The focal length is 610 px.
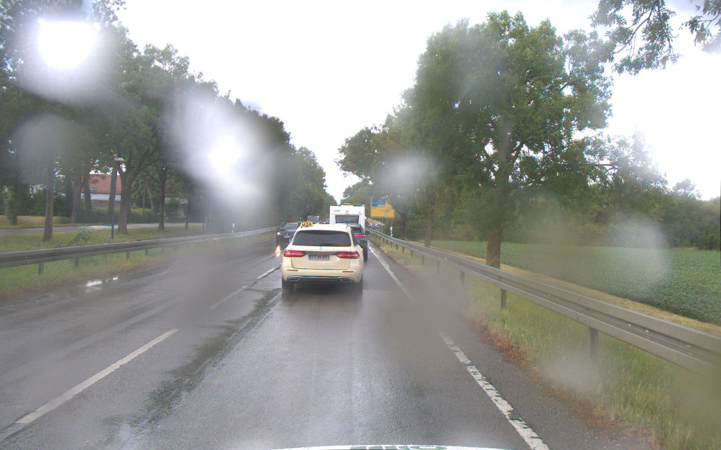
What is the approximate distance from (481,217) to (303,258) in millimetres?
9804

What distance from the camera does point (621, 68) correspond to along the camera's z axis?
31.7ft

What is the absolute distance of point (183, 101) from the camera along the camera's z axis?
136 feet

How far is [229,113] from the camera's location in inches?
1978

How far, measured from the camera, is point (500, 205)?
20768mm

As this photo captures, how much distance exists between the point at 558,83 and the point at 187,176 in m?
33.0

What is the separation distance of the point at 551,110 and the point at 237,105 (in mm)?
36541

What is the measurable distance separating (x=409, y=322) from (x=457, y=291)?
327 centimetres

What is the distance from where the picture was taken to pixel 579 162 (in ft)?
61.7

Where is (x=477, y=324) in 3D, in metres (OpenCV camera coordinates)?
(1.66, 1.47, 9.05)

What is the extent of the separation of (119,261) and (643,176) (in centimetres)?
1818

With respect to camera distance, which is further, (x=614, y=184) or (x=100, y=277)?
(x=614, y=184)

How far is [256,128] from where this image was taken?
51.5 meters

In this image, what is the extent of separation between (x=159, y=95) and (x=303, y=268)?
31675 mm

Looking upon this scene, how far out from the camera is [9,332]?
26.8 feet

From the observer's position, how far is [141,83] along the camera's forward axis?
39519mm

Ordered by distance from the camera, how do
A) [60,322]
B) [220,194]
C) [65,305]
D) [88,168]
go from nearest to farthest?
[60,322] < [65,305] < [88,168] < [220,194]

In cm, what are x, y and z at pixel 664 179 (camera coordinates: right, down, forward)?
(1102, -150, 2237)

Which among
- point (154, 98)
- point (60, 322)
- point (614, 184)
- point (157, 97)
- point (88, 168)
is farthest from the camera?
point (154, 98)

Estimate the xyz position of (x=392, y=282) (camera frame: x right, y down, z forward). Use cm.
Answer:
(69, 152, 1592)

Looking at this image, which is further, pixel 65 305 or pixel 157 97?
pixel 157 97

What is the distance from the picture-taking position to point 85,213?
76613 millimetres

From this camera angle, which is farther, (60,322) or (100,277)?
(100,277)
